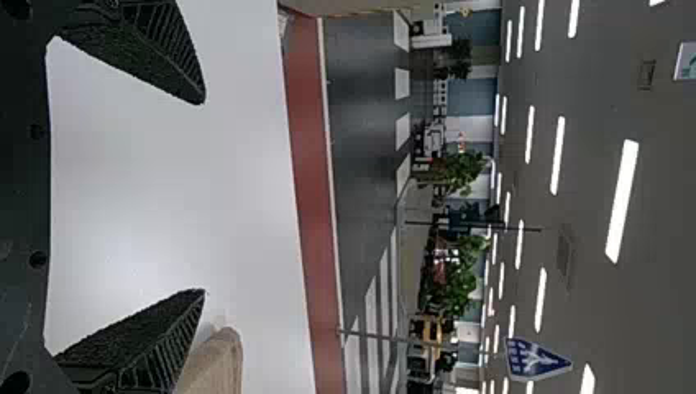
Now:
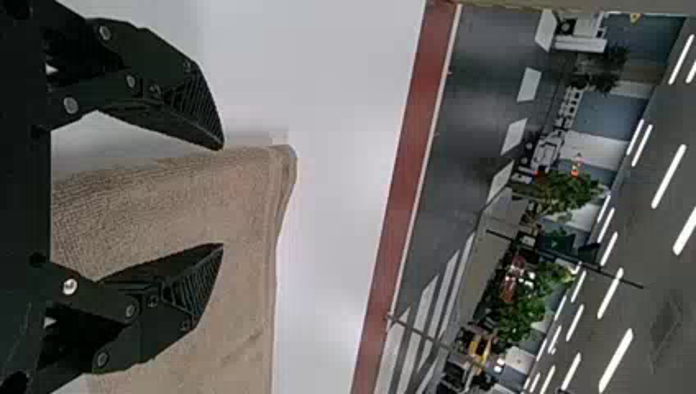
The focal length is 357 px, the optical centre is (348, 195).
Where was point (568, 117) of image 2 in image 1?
[442, 105]
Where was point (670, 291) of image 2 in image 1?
[560, 225]
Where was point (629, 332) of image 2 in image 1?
[542, 270]
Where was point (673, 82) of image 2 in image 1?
[509, 60]
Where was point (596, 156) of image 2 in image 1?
[474, 133]
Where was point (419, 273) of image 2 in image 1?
[356, 280]
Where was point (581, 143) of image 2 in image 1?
[459, 125]
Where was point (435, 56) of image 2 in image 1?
[310, 70]
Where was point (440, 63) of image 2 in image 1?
[317, 76]
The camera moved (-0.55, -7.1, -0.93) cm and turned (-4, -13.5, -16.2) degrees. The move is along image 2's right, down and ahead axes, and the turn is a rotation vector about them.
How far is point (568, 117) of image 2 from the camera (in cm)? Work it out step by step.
Match in image 1: (442, 105)
Lens distortion: small
With the camera's turn undone = (442, 105) rotated by (4, 13.5, 16.2) degrees = (571, 114)
Parallax in x = 571 - 568 = 3 px, too small to triangulate
Depth ≈ 1320.5 cm
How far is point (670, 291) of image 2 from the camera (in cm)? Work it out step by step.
Match in image 1: (560, 225)
Lens distortion: small
With the camera's turn undone = (560, 225) rotated by (4, 13.5, 16.2) degrees = (673, 285)
Parallax in y = 285 - 291 = -6 px, too small to triangulate
Depth ≈ 476.5 cm
